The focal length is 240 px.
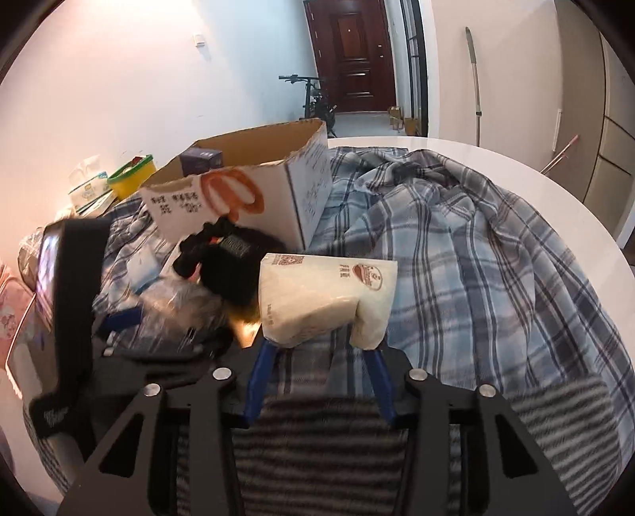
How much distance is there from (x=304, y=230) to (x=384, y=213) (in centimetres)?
7.9

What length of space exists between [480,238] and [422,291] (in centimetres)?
9.9

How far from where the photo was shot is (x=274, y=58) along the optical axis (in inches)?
64.15

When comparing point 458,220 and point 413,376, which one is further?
point 458,220

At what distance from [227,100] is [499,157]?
146.2cm

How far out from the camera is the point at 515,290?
15.2cm

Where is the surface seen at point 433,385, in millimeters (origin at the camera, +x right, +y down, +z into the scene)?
(37, 38, 64)

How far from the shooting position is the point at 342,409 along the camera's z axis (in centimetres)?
10.5

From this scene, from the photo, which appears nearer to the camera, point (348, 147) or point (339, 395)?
point (339, 395)

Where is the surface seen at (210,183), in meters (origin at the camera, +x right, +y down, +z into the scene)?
(-0.093, -0.073, 0.193)

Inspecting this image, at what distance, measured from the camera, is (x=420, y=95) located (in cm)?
183.9

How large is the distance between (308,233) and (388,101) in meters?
4.063

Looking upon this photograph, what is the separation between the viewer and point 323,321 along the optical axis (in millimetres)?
90

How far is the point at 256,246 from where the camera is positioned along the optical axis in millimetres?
171

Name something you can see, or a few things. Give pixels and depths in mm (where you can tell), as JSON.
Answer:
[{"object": "white tissue pack", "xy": [326, 293], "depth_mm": 91}, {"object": "white round table", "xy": [516, 167]}]

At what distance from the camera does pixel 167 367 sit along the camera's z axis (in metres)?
0.110

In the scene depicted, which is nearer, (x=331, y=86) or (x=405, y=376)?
(x=405, y=376)

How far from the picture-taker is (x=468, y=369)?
126mm
